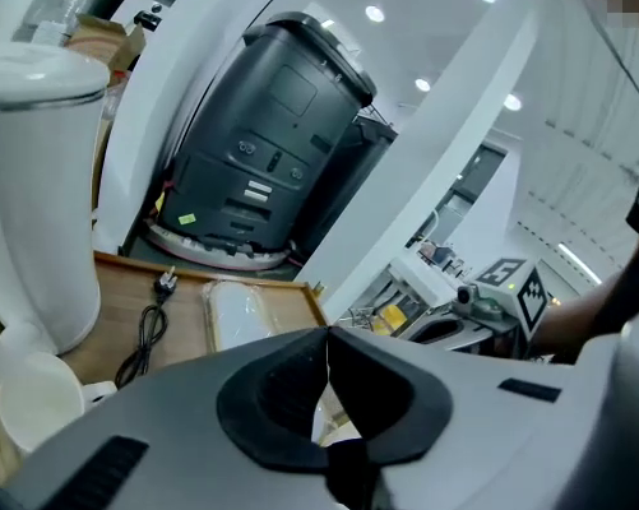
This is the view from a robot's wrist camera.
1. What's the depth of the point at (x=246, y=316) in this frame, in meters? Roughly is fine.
0.29 m
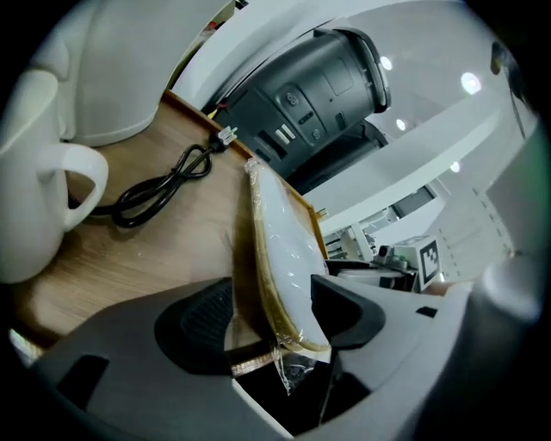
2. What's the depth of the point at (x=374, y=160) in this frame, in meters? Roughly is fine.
0.58 m
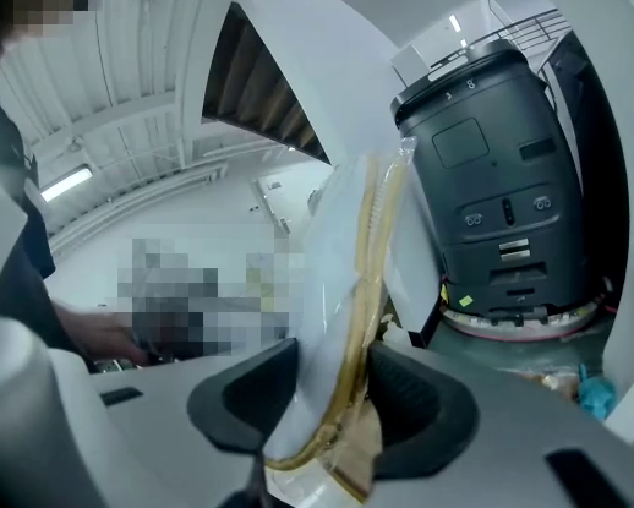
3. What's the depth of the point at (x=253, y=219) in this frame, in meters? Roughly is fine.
3.23 m
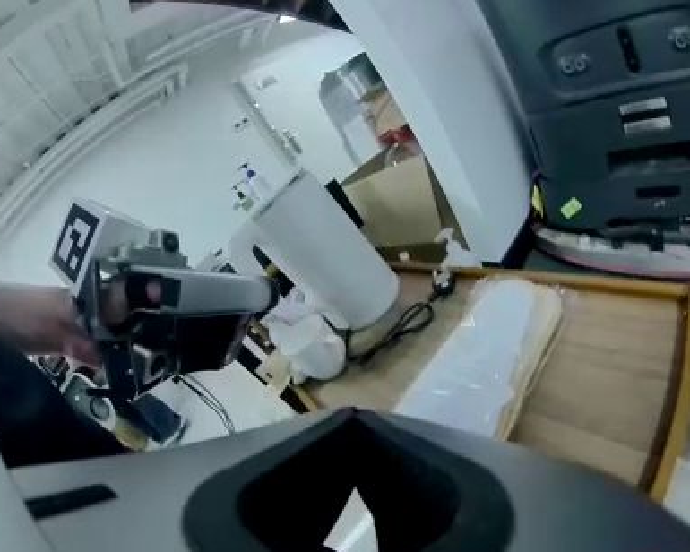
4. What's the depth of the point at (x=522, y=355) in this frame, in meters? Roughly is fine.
0.22 m
